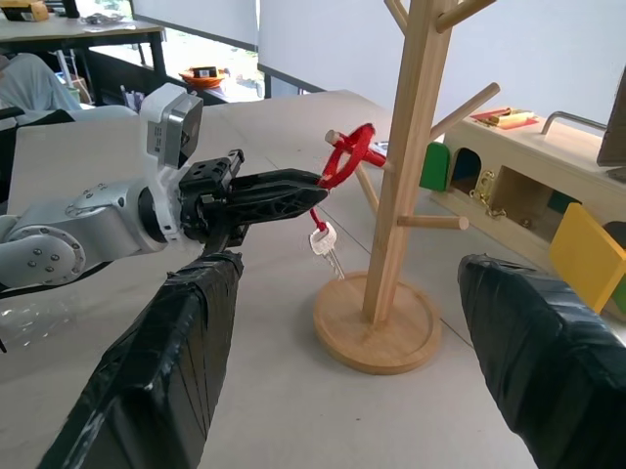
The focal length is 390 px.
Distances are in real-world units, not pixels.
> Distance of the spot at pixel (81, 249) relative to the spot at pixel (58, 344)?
121 millimetres
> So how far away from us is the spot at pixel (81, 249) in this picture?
291 millimetres
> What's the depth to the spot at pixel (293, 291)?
411 millimetres
